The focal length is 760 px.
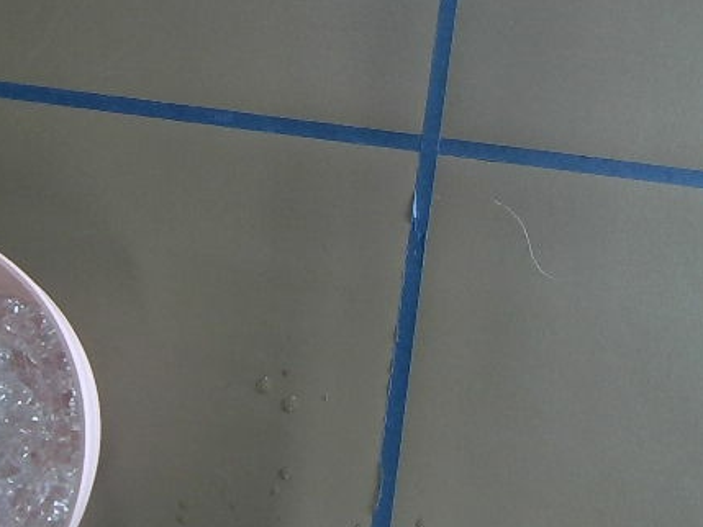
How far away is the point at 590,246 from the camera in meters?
0.43

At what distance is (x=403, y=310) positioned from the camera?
0.42 m

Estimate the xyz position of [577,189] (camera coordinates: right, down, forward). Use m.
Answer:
(0.130, -0.043, 0.431)

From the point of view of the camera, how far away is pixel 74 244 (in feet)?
1.42

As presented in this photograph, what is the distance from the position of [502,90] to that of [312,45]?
0.379 feet

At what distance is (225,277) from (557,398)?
0.20m

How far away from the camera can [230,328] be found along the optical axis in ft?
1.39

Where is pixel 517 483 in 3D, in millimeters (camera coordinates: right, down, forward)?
(89, 118, 413)

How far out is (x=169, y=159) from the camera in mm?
437

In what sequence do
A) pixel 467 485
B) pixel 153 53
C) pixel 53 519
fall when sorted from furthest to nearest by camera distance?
pixel 153 53, pixel 467 485, pixel 53 519

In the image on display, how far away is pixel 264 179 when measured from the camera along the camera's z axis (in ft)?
1.43

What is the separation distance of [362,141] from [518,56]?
0.11 metres

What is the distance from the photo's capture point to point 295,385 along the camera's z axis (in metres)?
0.42

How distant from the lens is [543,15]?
0.44 meters

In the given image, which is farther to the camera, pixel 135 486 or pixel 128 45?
pixel 128 45

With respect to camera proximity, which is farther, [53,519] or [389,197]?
[389,197]

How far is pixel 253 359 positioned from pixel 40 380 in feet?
0.36

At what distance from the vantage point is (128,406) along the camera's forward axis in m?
0.42

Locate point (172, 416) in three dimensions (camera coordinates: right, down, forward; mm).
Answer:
(-97, 83, 419)

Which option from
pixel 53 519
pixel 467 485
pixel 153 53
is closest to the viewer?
pixel 53 519

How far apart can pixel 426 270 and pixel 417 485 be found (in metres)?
0.12

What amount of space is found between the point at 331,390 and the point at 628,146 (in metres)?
0.22
